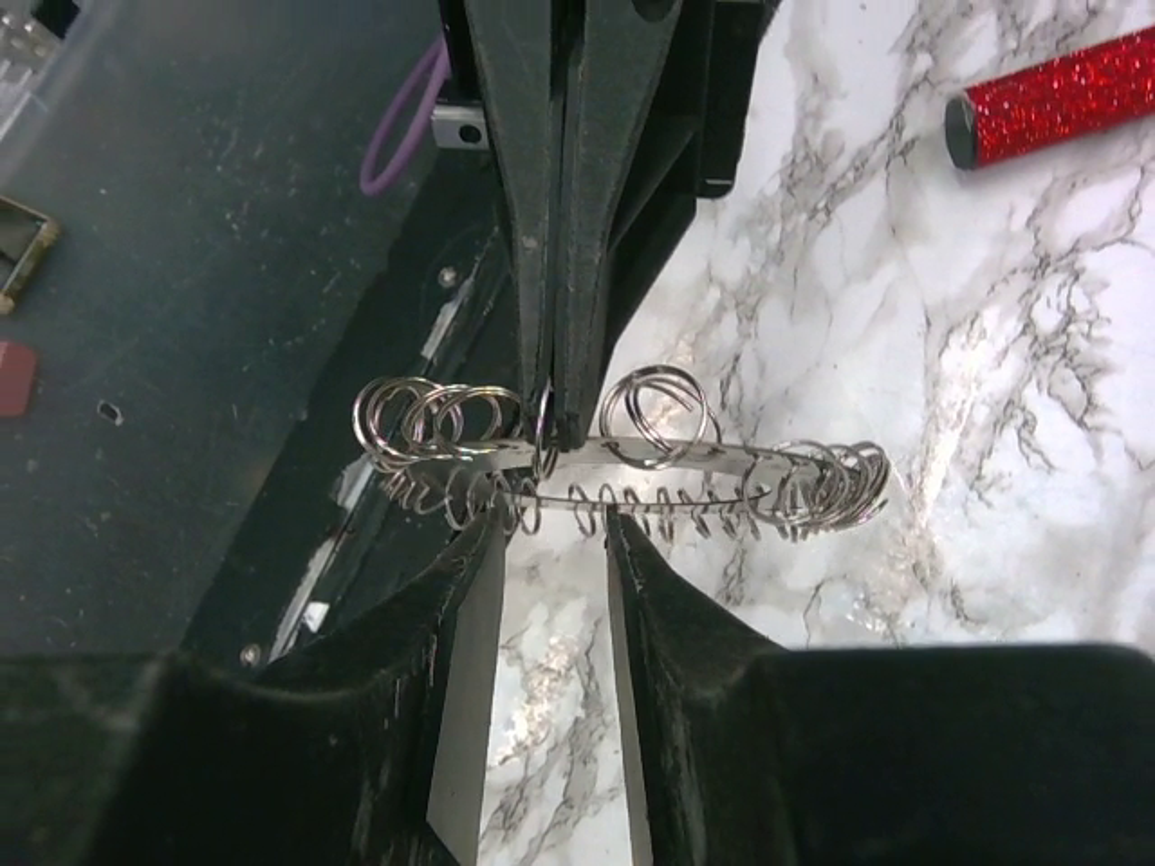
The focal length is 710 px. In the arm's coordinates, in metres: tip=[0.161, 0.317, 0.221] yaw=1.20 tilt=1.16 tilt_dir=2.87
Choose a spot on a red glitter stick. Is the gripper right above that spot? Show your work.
Red glitter stick: pixel (1096, 89)
Where the gripper would land: (664, 591)
Error right in the picture ≈ 0.212 m
Error up in the picture ≈ 0.217 m
Picture right, in the arm's axes = (cos(yaw), sin(yaw)) = (cos(1.20), sin(1.20)) = (0.362, 0.932)
Picture up, in the arm's axes = (-sin(yaw), cos(yaw)) = (-0.932, 0.362)
Move = error right × picture right + error up × picture up = 0.212 × (0.362, 0.932) + 0.217 × (-0.932, 0.362) = (-0.126, 0.276) m
Target = tip + move = (0.161, 0.317) + (-0.126, 0.276) = (0.035, 0.593) m
Length of the move = √((-0.126)² + 0.276²) = 0.303 m
Lined up (within 0.02 m)? 0.303 ≥ 0.02, so no
